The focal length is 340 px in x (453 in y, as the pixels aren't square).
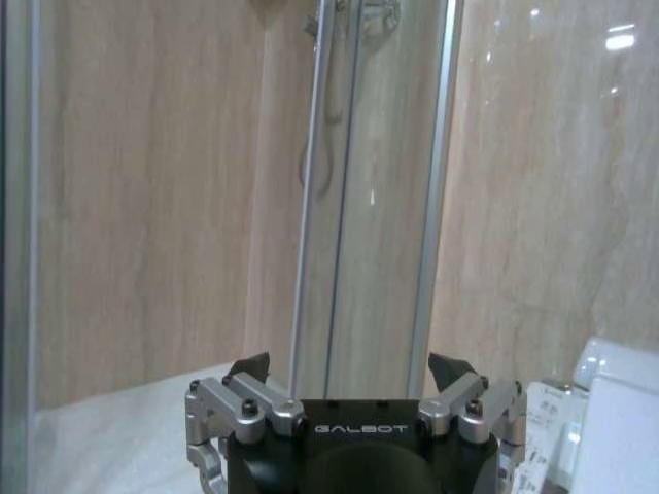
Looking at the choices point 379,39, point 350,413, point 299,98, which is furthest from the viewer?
point 299,98

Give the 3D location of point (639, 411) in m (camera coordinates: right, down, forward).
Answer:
(0.381, 0.152, 0.420)

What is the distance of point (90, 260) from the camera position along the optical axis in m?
1.055

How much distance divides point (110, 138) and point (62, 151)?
134 mm

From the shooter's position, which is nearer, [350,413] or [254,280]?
[350,413]

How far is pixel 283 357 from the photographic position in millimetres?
1248

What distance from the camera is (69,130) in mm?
989

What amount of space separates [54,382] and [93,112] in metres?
0.627

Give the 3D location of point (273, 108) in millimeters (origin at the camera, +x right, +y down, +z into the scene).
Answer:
(-253, -437, 1387)

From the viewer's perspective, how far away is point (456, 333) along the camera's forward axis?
89.0 cm

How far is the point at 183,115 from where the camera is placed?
1235 mm

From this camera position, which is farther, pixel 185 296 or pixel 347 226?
pixel 185 296

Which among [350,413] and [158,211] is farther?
[158,211]

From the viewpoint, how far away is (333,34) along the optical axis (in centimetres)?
64.2

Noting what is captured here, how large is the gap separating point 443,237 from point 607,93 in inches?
16.18

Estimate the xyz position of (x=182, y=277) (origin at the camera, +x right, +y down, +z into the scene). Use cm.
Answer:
(-58.3, 7.9, 128.5)

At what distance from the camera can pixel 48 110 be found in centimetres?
93.9

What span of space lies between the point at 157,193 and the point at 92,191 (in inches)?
7.66

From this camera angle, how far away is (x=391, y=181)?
1.031 metres

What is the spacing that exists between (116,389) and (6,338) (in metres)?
0.585

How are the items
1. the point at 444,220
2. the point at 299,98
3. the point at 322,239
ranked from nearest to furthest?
the point at 322,239, the point at 444,220, the point at 299,98

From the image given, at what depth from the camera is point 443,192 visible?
92.6cm

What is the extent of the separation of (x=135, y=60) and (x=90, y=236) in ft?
1.494
